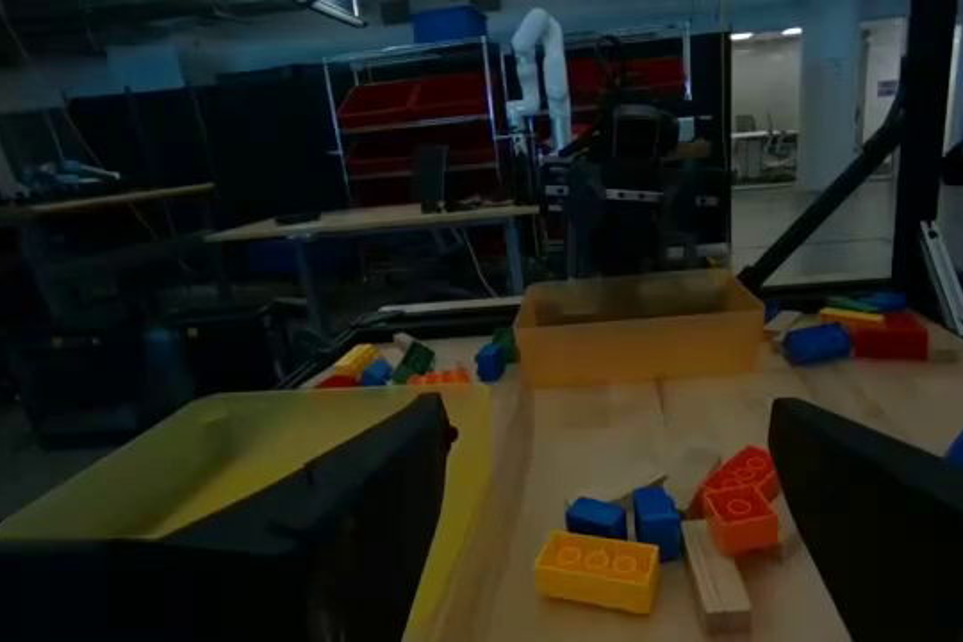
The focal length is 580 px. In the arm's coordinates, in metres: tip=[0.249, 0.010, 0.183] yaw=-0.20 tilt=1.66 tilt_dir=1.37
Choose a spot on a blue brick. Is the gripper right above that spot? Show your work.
Blue brick: at (596, 518)
Going straight down, the gripper lands: below the picture
Error right in the picture ≈ -0.008 m
Error up in the picture ≈ 0.201 m
Picture right, in the arm's axes = (cos(yaw), sin(yaw)) = (cos(-0.20), sin(-0.20)) = (0.980, -0.199)
Picture up, in the arm's axes = (-sin(yaw), cos(yaw)) = (0.199, 0.980)
Move = error right × picture right + error up × picture up = -0.008 × (0.980, -0.199) + 0.201 × (0.199, 0.980) = (0.032, 0.199) m
Target = tip + move = (0.249, 0.010) + (0.032, 0.199) = (0.281, 0.209) m
Distance to move = √(0.032² + 0.199²) = 0.202 m
Lined up (within 0.02 m)? 0.202 ≥ 0.02, so no
